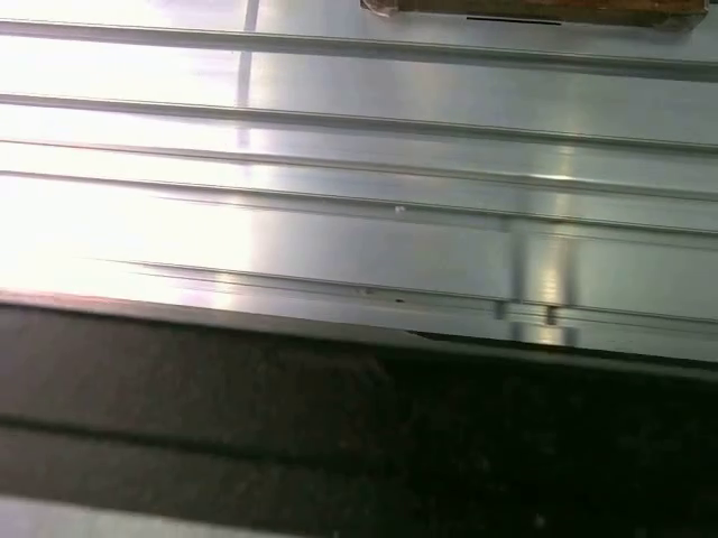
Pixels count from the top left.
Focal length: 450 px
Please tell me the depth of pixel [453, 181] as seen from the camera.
The distance between the lens and pixel [453, 181] is 20.1 centimeters.

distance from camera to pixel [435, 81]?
Seen from the camera, pixel [435, 81] lies at a depth of 20.1 centimeters.

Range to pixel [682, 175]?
The estimated depth of pixel [682, 175] from the camera is 19.6 centimeters.

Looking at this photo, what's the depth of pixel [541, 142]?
Pixel [541, 142] has a depth from the camera of 19.9 centimeters.

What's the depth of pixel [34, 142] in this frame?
Seen from the camera, pixel [34, 142] lies at a depth of 20.8 centimeters.

